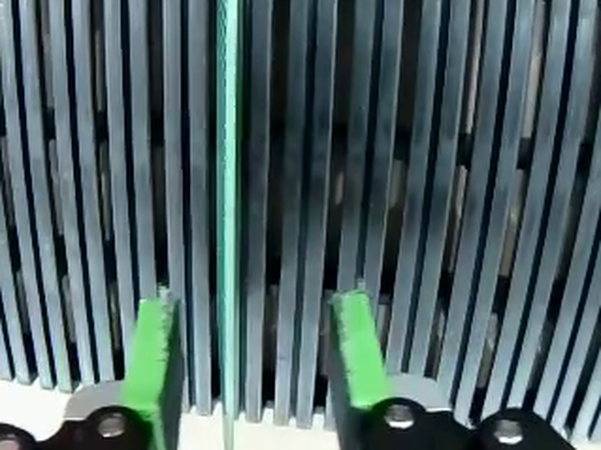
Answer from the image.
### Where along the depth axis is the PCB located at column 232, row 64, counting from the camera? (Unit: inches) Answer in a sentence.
It's about 6.3 inches away.

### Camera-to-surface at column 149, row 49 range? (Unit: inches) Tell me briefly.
6.5 inches from the camera.

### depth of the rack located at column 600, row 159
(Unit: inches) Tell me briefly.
Estimated at 6.5 inches.

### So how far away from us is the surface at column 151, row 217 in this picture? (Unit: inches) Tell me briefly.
Roughly 7.2 inches from the viewpoint.

